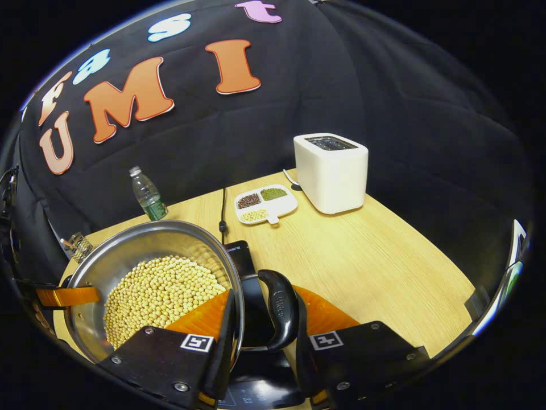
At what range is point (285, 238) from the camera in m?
0.360

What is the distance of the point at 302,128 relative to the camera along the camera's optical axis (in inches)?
26.06

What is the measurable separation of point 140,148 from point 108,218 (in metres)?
0.439

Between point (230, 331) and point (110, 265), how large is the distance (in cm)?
25.7

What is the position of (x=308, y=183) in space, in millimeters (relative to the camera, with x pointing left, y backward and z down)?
(-84, -419, -57)

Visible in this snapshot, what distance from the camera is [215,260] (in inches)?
7.28

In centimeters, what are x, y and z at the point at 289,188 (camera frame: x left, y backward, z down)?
(-5.0, -53.5, -5.4)

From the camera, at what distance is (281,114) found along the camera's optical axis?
0.608 m

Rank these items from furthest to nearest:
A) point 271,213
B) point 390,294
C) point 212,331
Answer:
point 271,213 → point 390,294 → point 212,331

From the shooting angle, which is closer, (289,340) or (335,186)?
(289,340)

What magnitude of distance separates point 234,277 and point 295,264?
7.40 inches

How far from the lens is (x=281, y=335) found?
81 mm

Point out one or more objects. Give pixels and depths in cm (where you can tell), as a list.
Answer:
- bottle [148,195]: 38.1 cm
- pot [121,250]: 19.9 cm
- dark cooktop [257,318]
- toaster [330,172]: 32.0 cm

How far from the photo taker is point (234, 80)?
48.4 cm

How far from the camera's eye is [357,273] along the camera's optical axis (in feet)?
0.830

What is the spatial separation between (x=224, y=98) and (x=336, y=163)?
484 millimetres

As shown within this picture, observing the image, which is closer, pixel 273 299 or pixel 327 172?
pixel 273 299

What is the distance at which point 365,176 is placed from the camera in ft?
1.104
